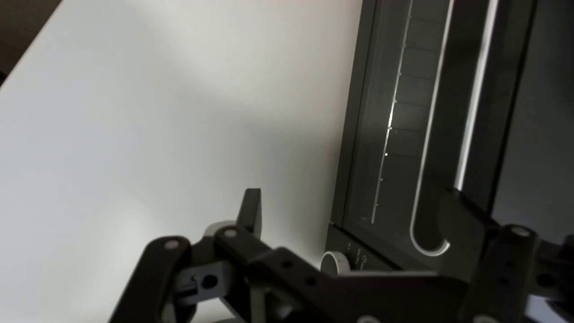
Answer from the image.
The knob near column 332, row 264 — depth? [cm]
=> 32.7
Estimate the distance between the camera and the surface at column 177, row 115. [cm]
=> 34.0
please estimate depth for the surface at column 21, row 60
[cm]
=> 30.3
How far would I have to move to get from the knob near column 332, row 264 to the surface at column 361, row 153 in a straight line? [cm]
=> 11.6
